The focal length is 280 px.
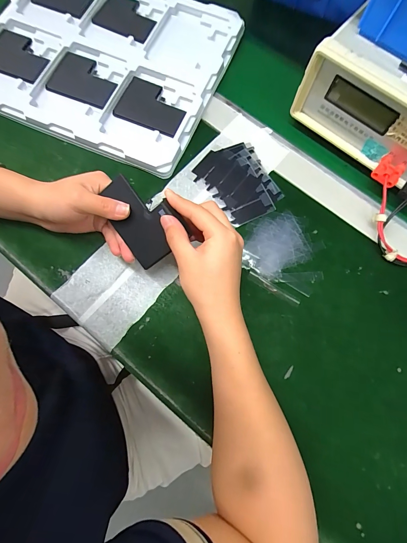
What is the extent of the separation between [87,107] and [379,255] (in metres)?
0.42

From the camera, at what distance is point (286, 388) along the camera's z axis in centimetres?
29.4

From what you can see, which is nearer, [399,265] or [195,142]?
[399,265]

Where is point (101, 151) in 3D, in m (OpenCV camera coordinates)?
(-0.129, -0.152, 0.352)

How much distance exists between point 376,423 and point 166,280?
0.879ft

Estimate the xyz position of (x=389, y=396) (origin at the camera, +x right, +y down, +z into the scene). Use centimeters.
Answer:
(19.9, 13.3, 29.7)

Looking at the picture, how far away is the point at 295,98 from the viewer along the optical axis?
0.35m

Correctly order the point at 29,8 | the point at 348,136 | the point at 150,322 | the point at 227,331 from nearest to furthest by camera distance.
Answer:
the point at 227,331
the point at 150,322
the point at 348,136
the point at 29,8

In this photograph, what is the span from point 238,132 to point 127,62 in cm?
17.7

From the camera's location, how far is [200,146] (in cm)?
37.0

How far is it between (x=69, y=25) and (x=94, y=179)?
0.975 feet

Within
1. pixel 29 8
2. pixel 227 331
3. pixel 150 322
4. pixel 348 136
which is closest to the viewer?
pixel 227 331

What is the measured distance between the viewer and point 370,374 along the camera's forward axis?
0.30 m

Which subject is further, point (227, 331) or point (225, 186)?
point (225, 186)

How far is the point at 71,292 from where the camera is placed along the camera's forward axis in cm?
31.1

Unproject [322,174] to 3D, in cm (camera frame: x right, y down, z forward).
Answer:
(15.9, -12.9, 37.0)

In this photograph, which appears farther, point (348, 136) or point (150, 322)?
point (348, 136)

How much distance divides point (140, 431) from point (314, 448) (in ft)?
0.99

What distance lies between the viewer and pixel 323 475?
0.896 feet

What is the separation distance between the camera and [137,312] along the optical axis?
308 millimetres

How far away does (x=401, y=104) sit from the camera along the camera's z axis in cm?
28.6

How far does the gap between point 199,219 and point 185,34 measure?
0.34 m

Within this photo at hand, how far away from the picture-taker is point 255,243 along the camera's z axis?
0.34 meters
